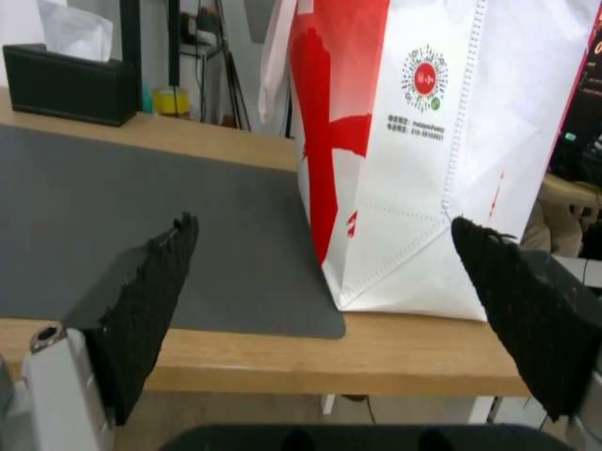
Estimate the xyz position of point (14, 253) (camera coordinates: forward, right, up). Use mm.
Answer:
(331, -316, -23)

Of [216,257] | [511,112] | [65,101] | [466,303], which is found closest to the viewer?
[511,112]

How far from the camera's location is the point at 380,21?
25.4 cm

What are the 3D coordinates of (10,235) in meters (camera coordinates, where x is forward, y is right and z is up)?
(0.349, -0.338, -0.008)

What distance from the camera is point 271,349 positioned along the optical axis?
296 mm

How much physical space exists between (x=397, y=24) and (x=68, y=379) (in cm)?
27.5

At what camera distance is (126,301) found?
81 millimetres

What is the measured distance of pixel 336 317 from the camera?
1.104ft

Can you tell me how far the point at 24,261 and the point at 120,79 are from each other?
433mm

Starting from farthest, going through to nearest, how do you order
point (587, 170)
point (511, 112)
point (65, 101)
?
point (587, 170) > point (65, 101) > point (511, 112)

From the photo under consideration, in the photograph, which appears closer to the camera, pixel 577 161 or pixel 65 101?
pixel 65 101

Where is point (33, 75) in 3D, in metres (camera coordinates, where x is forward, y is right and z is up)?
(0.609, -0.543, 0.228)

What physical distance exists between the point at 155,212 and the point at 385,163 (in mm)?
335

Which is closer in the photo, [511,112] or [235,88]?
[511,112]

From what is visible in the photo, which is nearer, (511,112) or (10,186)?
(511,112)

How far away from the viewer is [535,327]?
8.9 cm

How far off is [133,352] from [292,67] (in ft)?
0.977

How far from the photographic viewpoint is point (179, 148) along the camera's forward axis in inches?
24.82

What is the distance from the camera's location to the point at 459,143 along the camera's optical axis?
0.282 metres

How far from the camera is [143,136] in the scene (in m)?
0.642

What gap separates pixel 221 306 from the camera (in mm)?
331

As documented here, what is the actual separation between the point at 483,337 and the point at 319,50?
0.298 meters

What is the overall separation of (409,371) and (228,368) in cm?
17.4
